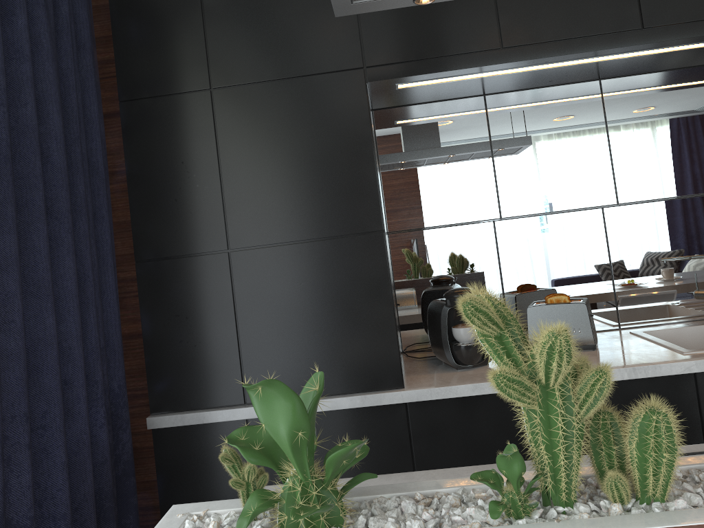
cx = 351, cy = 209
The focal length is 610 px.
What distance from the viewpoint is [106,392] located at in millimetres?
2019

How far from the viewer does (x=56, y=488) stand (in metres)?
1.65

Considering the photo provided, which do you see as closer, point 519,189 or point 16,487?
point 16,487

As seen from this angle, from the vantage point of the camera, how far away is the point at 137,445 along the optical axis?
7.27 ft

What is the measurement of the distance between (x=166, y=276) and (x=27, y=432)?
76 cm

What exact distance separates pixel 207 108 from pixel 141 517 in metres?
1.51

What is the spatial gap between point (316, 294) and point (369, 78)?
2.64 ft

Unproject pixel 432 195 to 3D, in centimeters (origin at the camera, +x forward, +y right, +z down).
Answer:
(265, 35, -6)

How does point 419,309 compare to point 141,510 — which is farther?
point 419,309

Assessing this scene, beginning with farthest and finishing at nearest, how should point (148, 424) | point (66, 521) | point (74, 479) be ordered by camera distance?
point (148, 424) > point (74, 479) > point (66, 521)

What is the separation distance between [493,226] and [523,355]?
83.6 inches

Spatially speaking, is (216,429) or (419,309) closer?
(216,429)

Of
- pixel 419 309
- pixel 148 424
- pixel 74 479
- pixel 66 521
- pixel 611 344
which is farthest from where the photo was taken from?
pixel 419 309

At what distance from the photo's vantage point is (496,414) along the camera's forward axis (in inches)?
83.6

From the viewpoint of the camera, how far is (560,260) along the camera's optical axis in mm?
2790

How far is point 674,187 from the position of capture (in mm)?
2580

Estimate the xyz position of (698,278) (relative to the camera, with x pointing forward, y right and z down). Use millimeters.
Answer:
(2744, 1564, 312)

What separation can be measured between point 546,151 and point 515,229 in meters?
0.40

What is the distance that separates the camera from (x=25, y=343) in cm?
160

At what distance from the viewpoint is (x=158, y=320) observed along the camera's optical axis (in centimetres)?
222

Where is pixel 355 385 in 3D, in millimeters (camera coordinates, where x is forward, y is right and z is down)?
(2161, 13, 625)

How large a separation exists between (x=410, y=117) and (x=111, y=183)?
126 centimetres

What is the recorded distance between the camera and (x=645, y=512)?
2.19 ft
